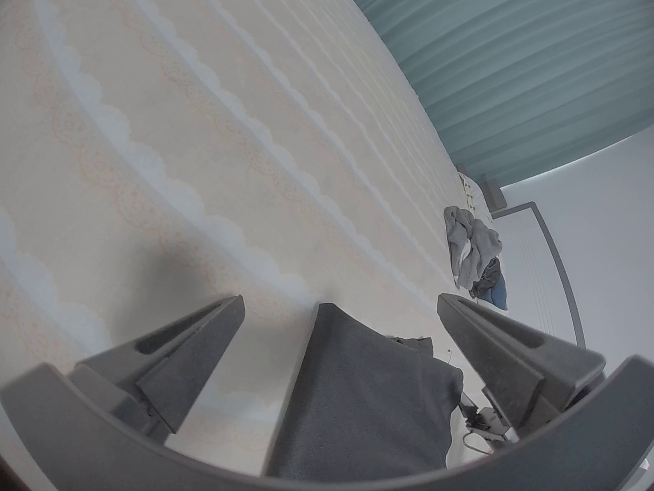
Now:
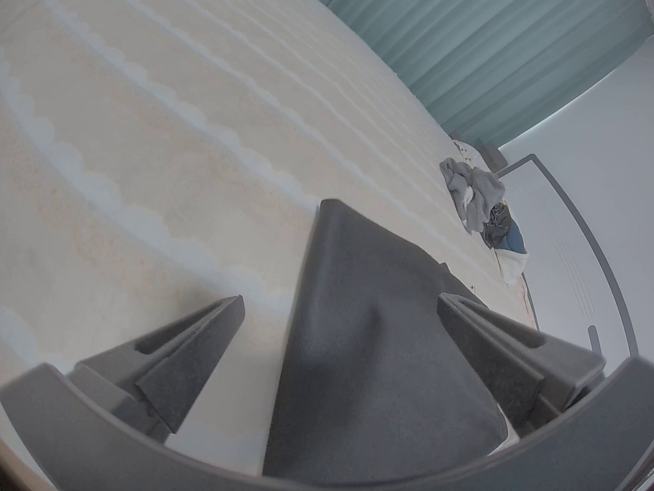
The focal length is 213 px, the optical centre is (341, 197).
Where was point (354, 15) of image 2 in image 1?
[389, 26]
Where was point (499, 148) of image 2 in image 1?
[501, 188]
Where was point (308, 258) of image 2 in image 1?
[307, 374]
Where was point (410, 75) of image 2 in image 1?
[430, 97]
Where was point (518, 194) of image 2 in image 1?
[511, 239]
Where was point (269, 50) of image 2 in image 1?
[295, 79]
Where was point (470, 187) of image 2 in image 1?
[469, 241]
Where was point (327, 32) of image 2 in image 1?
[359, 47]
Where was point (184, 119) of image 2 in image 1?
[176, 208]
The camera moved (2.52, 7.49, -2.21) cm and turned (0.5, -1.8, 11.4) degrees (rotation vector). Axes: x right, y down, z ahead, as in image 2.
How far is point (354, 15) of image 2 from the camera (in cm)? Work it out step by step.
In image 1: (389, 26)
Lens distortion: too large to triangulate
Depth by eye ≈ 111.4 cm
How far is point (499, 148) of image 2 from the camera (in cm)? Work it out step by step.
In image 1: (501, 188)
Lens distortion: too large to triangulate
Depth by eye ≈ 152.4 cm
